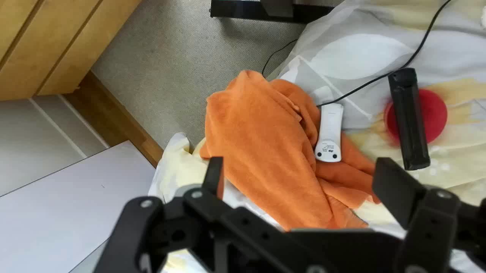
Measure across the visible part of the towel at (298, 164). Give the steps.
Actual span: about 52.5 cm
Endpoints: (216, 92), (366, 224)
Span in pixels = sqrt((366 - 216)^2 + (224 - 92)^2) = 200 px
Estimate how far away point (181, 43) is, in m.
1.398
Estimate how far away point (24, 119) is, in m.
1.235
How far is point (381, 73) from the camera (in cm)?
58.9
